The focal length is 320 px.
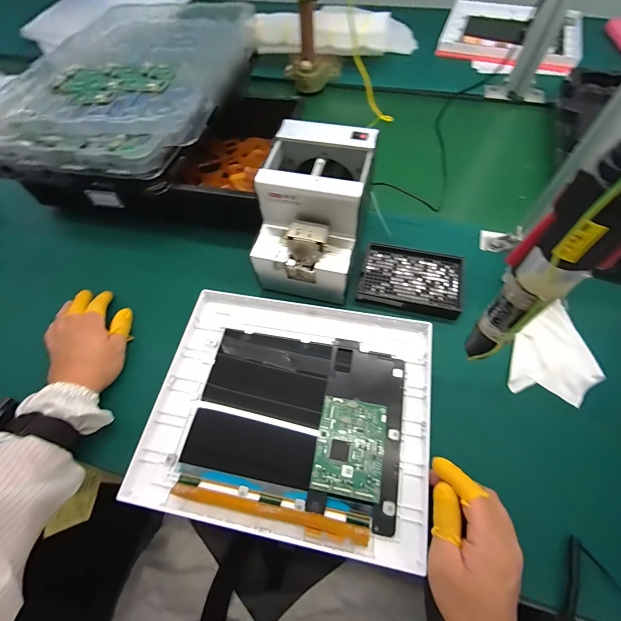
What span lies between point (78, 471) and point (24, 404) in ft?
0.30

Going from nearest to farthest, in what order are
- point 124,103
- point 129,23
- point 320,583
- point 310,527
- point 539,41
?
point 310,527
point 320,583
point 124,103
point 539,41
point 129,23

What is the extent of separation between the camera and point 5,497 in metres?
0.28

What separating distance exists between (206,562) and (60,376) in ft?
1.09

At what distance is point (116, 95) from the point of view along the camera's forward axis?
50.1cm

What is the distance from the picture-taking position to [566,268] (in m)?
0.19

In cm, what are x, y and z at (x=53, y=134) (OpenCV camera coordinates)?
(-35.2, -24.0, 44.0)

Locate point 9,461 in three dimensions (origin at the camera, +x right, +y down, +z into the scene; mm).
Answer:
(-285, 143, 303)

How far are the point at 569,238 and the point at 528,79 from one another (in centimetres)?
70.8

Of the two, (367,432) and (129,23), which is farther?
(129,23)

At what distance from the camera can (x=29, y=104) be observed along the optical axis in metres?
0.52

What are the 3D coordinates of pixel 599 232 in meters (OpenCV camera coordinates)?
(0.150, -0.041, 0.167)

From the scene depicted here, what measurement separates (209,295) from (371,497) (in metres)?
0.31

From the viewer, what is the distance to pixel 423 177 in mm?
809

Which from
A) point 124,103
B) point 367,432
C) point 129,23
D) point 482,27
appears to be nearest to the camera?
point 367,432

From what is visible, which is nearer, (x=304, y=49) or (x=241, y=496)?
(x=241, y=496)

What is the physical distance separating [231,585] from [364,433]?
317mm

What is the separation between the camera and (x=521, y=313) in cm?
24.5

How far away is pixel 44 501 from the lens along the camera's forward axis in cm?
30.1

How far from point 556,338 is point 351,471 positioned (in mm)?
307

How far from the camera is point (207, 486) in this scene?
0.34 metres

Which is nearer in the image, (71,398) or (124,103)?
(71,398)

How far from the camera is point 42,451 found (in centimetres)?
32.1
